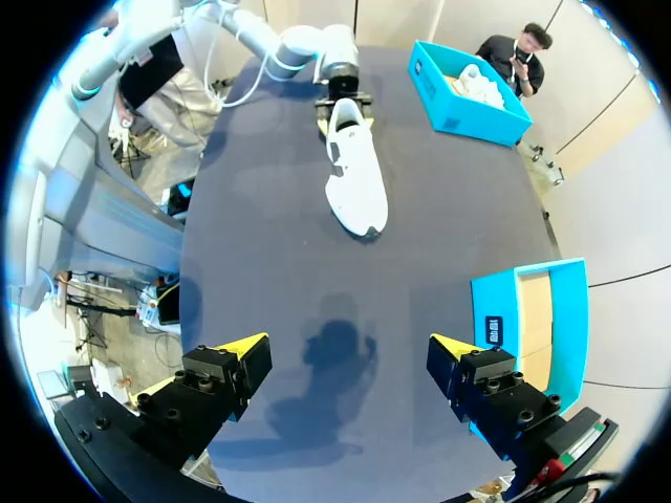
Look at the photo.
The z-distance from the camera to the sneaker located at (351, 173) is 377 millimeters.
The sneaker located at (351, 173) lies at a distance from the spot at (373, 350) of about 328 millimeters.
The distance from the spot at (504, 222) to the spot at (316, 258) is 467 millimeters.
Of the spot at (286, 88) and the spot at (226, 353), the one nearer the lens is the spot at (226, 353).
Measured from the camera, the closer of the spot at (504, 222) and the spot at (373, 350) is the spot at (373, 350).
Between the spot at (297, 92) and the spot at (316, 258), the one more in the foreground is the spot at (316, 258).
